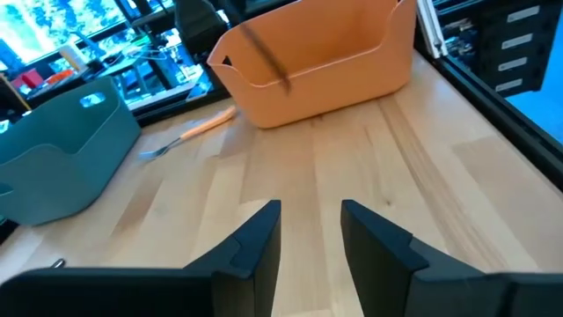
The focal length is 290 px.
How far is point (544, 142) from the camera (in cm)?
25.1
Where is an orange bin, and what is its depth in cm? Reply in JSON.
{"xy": [339, 40], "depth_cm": 47.3}
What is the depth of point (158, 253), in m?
0.318
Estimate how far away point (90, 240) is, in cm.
37.9
